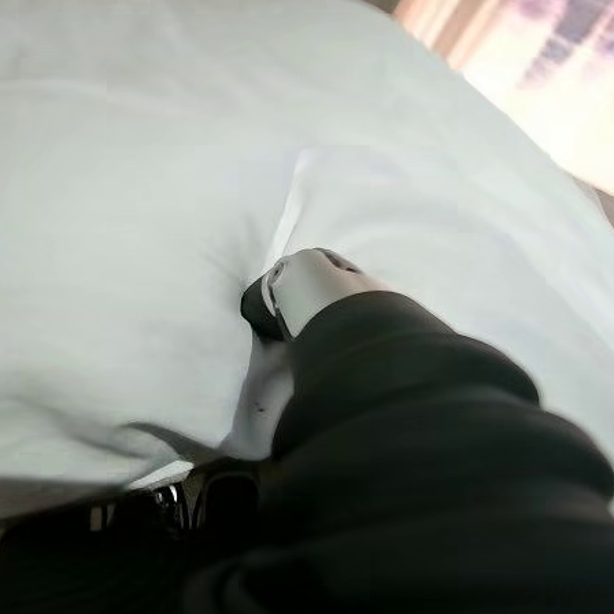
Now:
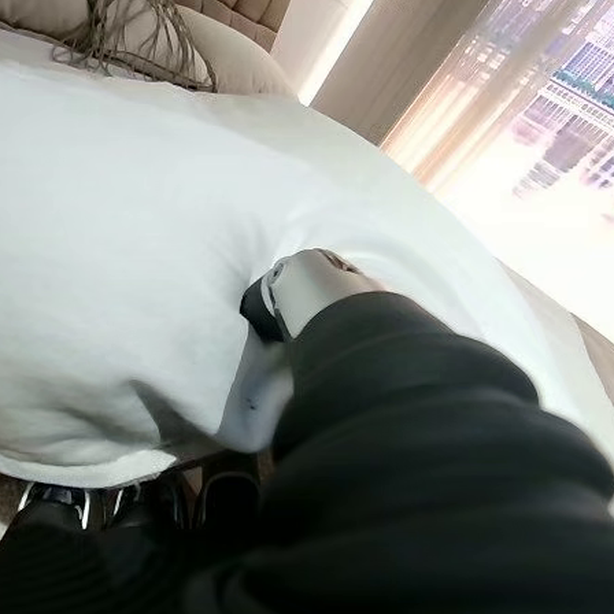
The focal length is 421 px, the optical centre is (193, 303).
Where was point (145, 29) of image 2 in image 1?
out of view
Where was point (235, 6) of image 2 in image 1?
out of view
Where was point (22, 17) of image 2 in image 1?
out of view
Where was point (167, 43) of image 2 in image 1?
out of view
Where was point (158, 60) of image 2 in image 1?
out of view
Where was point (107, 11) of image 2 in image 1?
out of view
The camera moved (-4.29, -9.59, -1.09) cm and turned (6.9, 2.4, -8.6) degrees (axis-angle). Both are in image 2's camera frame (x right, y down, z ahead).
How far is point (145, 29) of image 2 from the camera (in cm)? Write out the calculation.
Same point in image 1: out of view, so can't triangulate
Depth by eye ≈ 92.8 cm
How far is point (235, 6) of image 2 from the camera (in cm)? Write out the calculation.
Same point in image 1: out of view, so can't triangulate
Depth by eye ≈ 143.4 cm
